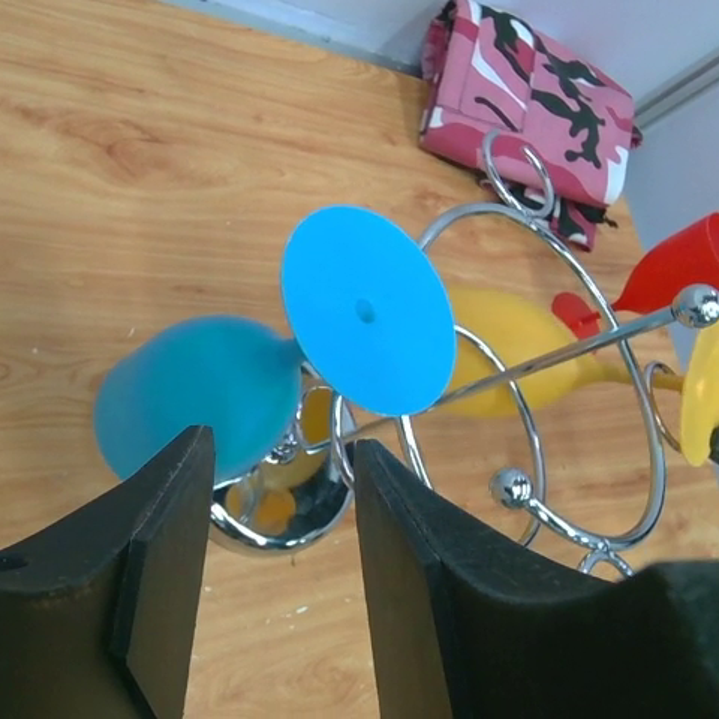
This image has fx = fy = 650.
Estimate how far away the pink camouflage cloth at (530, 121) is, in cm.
68.0
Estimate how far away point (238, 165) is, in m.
0.524
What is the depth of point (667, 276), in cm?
58.3
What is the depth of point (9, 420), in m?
0.378
